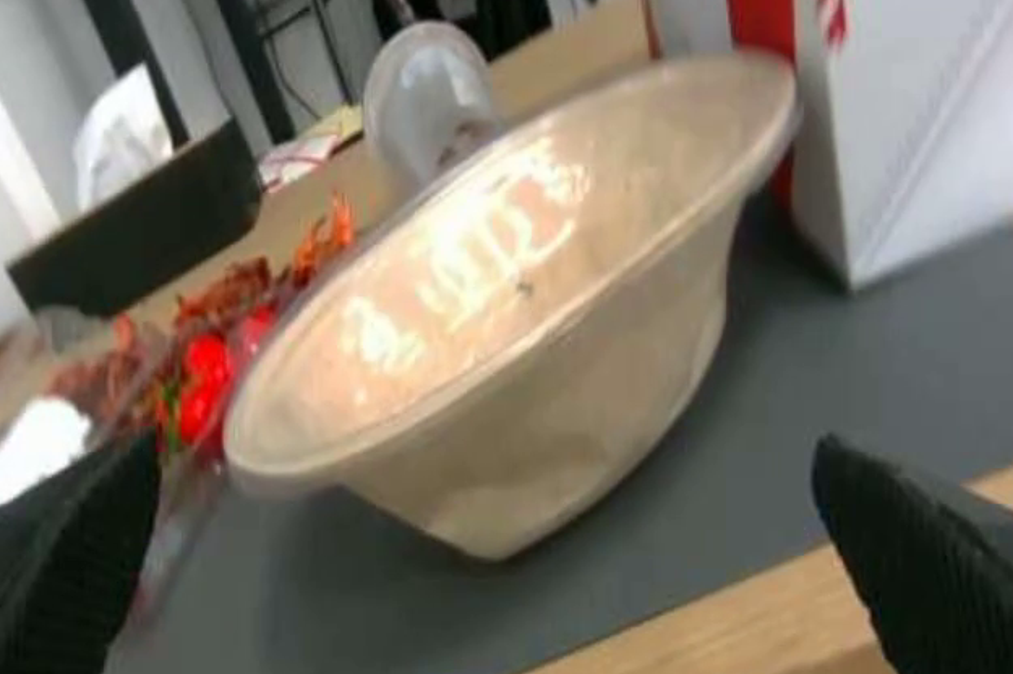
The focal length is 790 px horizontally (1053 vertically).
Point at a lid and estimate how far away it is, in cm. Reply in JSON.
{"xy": [488, 264], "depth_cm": 32.5}
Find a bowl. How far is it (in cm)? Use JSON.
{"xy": [514, 386], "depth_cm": 21.2}
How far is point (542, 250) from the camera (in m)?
0.323
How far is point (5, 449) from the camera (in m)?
0.467
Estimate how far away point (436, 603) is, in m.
0.269
